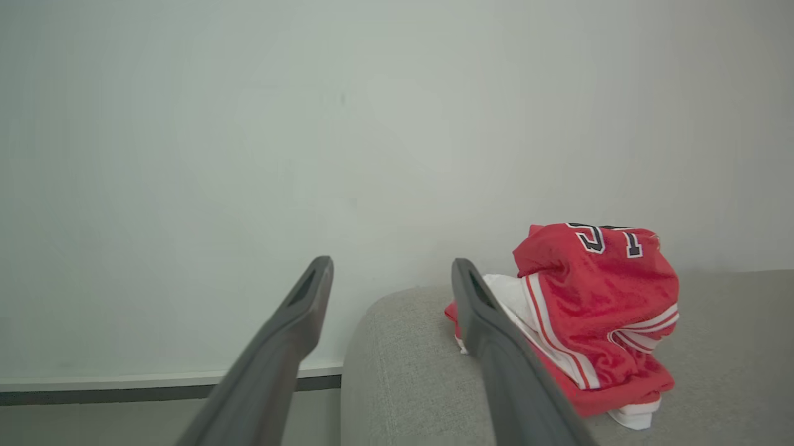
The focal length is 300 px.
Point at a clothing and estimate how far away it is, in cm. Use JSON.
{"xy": [595, 298], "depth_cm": 25.3}
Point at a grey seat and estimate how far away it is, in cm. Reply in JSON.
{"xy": [422, 372], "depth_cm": 30.8}
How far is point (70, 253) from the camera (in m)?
0.47
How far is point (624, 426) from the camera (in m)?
0.23
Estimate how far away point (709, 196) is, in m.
0.65
